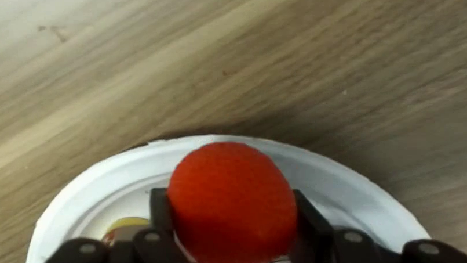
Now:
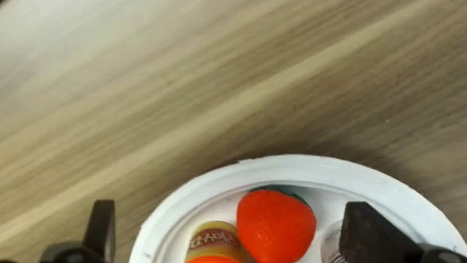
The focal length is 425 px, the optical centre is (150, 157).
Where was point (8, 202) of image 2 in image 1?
out of view
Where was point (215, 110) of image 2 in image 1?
[124, 75]
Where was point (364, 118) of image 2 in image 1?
[315, 88]
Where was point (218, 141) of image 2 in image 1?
[131, 117]
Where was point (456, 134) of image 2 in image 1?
[434, 112]
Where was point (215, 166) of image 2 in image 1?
[129, 149]
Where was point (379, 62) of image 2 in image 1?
[334, 12]
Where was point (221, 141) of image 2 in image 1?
[134, 117]
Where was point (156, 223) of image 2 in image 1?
[54, 221]
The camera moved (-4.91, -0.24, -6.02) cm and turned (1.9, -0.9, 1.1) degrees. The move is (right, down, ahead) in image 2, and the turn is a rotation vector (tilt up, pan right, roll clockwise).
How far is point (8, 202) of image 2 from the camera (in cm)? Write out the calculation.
In image 1: out of view, so can't triangulate
Depth ≈ 31.6 cm
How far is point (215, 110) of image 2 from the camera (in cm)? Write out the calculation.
In image 1: (124, 75)
Lens distortion: small
With the camera's turn undone = (124, 75) rotated by (-1.9, 0.9, -1.1) degrees = (129, 90)
Shift in x = 129 − 215 = -86 px
Pixels from centre = 129 − 150 = -21 px
Depth = (focal length × move right − pixels from centre × move ahead) ÷ shift = (425 × (-4.91) − (-21) × (-6.02)) ÷ (-86) = (-2086.75 − 126.42) ÷ (-86) = -2213.17 ÷ (-86) = 25.7 cm
